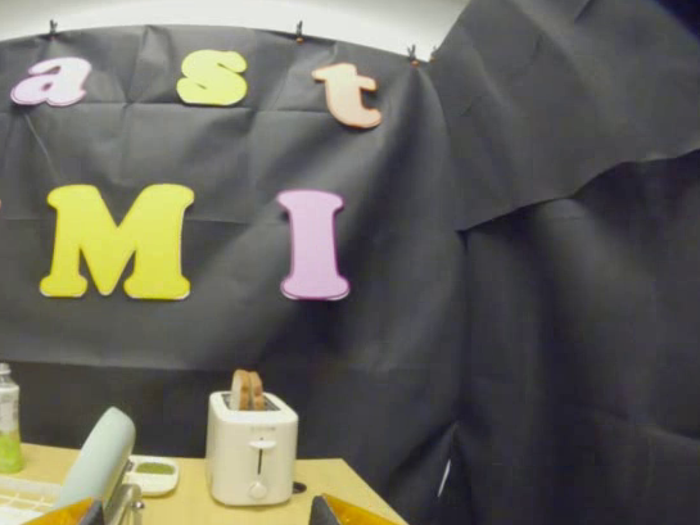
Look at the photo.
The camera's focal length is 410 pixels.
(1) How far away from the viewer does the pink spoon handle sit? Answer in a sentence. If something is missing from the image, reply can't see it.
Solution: can't see it
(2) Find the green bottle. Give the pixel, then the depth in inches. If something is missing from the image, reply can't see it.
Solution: x=4, y=420, 16.7 inches
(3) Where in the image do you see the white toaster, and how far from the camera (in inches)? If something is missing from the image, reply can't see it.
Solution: x=252, y=448, 19.1 inches
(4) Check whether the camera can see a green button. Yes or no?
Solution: no
